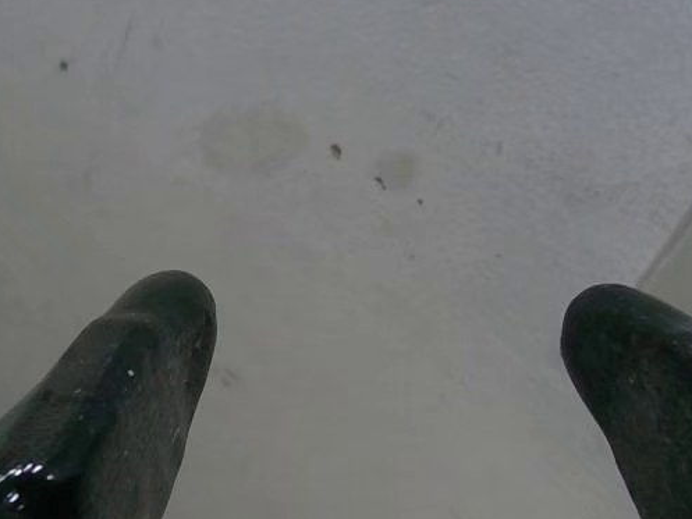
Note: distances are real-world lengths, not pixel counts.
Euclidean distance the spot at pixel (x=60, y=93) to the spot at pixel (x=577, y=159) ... 14.0 in
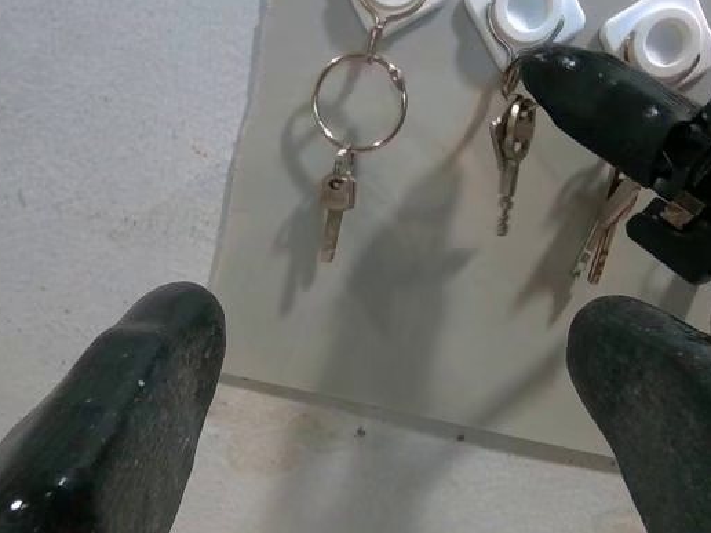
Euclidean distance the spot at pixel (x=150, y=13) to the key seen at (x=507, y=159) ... 6.7 in
